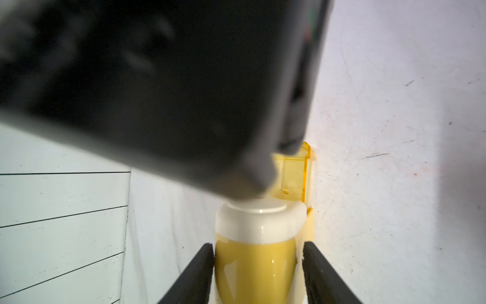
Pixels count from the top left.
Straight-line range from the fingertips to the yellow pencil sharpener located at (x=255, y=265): 2 centimeters.
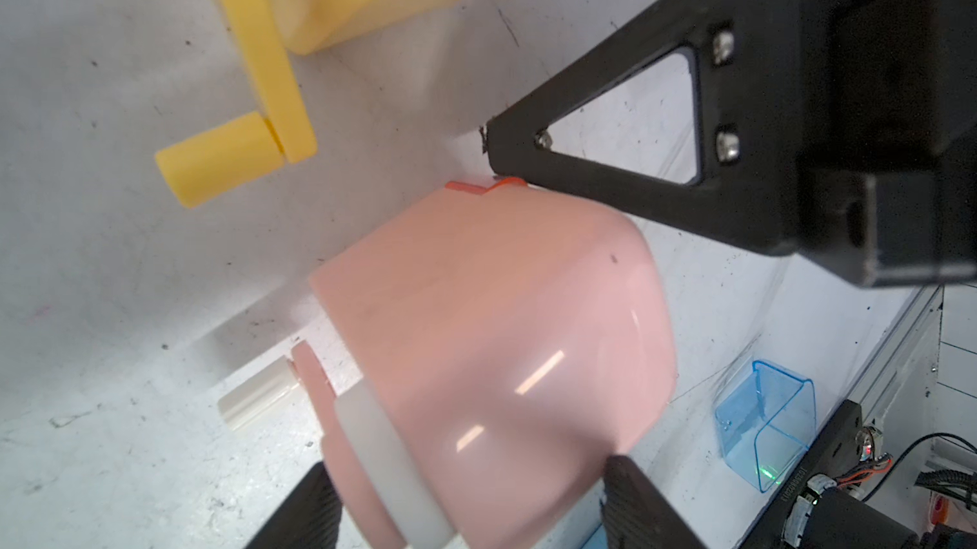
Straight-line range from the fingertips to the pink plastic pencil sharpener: 4 centimeters.
